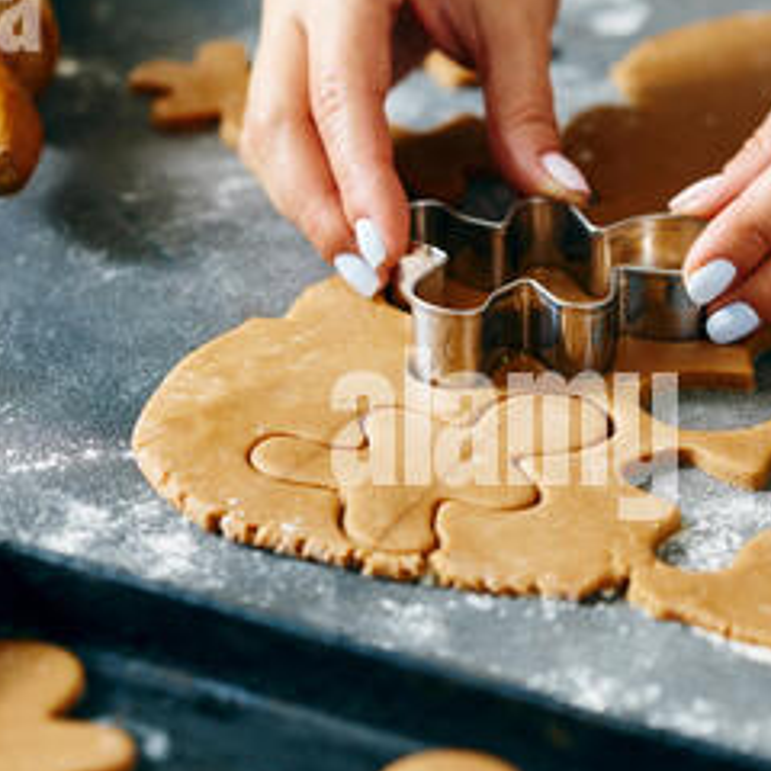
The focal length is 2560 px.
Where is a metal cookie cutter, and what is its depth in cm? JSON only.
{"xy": [531, 303], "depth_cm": 64.5}
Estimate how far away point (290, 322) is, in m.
0.666
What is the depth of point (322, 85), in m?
0.678
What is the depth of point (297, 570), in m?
0.596
